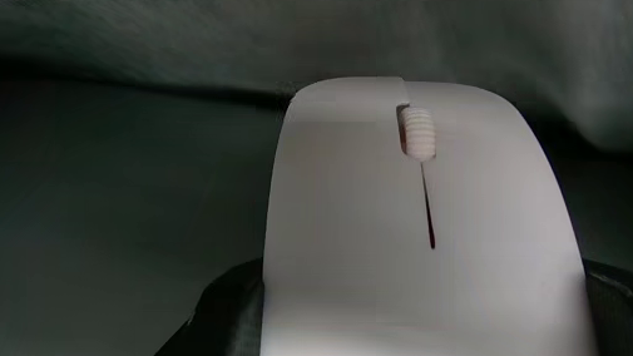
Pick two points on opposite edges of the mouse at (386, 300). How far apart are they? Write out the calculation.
Real size: about 5.4 cm
Opposite edges: (265, 300), (585, 300)
Size in pixels = 585 - 265 = 320 px
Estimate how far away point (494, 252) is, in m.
0.09
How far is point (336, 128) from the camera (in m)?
0.10
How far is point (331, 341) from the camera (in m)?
0.08
